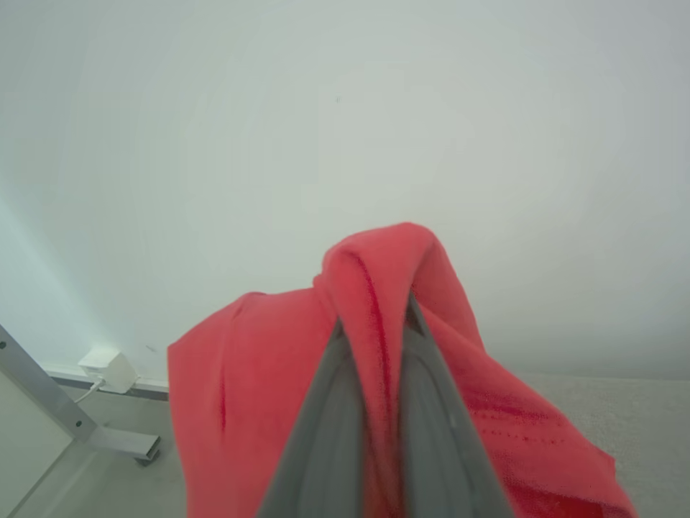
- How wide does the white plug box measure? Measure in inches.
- 4.9 inches
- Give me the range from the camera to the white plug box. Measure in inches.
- 30.7 inches
